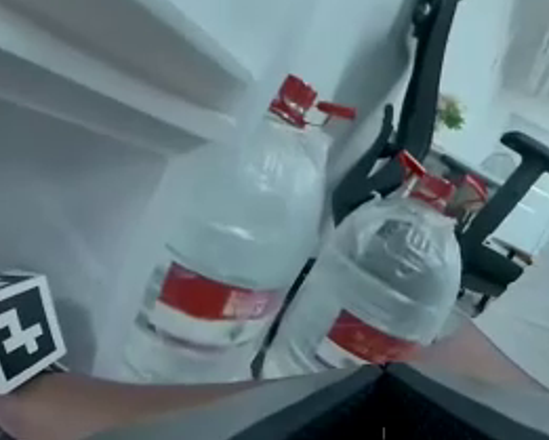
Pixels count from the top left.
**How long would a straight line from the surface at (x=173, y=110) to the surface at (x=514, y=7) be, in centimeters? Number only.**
323.9

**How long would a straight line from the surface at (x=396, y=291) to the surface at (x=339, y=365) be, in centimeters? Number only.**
14.9

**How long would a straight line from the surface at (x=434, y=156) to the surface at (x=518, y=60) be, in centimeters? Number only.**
337.5

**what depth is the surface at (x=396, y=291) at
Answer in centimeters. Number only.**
45.1

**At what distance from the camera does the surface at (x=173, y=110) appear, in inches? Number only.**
8.4

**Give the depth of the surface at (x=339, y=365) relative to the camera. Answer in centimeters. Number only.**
47.6

